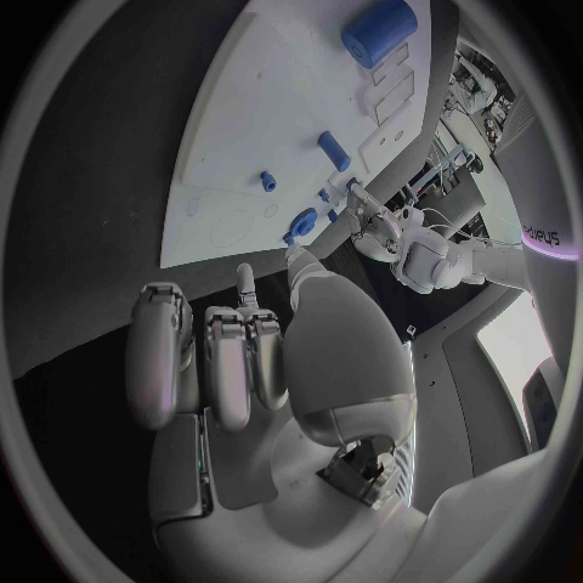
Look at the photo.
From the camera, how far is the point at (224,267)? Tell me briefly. About 0.286 metres.
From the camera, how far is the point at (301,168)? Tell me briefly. About 0.169 metres.
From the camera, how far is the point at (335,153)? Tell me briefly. About 0.135 metres.
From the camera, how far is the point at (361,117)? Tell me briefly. About 0.149 metres.
